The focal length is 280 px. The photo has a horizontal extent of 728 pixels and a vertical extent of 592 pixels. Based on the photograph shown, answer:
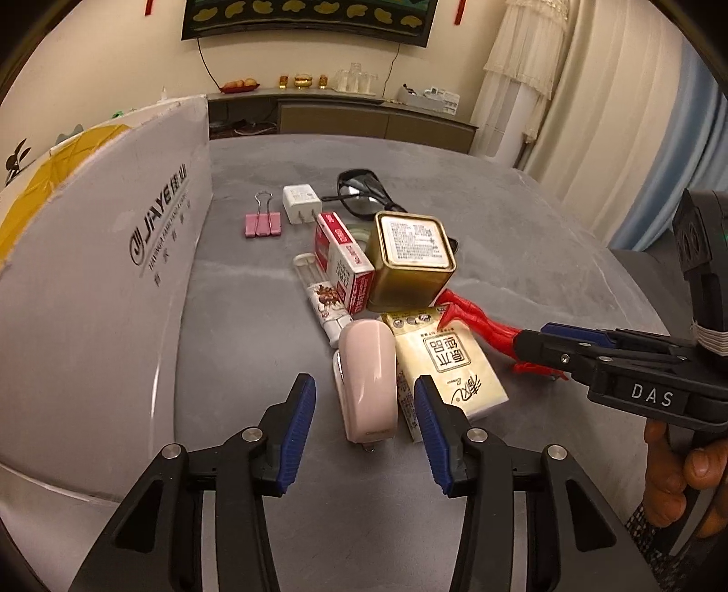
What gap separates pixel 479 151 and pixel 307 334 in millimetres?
1878

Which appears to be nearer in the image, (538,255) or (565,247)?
(538,255)

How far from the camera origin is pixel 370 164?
38.8cm

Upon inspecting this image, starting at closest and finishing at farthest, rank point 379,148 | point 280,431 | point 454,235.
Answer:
1. point 280,431
2. point 454,235
3. point 379,148

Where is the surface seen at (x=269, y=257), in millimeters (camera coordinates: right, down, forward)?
(-76, -42, 216)

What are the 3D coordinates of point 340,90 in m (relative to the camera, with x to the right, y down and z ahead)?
(-0.136, -1.248, 1.240)

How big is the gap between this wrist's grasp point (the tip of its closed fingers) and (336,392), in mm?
29

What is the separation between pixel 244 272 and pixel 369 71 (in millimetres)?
1798

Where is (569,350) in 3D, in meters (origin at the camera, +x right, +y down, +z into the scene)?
(0.109, 0.022, 0.118)

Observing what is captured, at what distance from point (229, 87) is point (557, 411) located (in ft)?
5.864

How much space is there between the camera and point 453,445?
0.072 metres

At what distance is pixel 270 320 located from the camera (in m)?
0.176

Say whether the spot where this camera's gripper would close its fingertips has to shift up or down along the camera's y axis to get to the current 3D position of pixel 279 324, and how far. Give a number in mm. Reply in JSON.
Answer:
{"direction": "up", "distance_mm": 25}

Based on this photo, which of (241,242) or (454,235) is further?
(454,235)

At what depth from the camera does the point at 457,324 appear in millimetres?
164

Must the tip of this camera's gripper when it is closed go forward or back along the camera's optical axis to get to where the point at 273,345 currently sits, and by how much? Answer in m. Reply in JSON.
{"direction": "forward", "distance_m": 0.034}

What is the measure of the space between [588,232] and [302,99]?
1356 millimetres

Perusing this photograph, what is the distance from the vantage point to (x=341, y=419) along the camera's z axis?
0.467 feet

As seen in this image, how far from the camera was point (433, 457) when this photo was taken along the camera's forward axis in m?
0.079

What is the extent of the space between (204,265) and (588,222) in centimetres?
187.4

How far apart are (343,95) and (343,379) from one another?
4.914ft

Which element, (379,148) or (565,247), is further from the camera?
(379,148)

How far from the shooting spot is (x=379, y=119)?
1243 millimetres

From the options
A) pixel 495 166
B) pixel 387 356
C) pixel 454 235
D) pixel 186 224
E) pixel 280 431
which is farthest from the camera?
pixel 495 166

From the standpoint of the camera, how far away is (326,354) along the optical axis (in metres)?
0.167

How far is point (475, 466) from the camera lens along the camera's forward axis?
0.216 feet

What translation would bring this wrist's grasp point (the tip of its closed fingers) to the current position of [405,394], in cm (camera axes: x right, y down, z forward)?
(2.2, 1.1, 1.4)
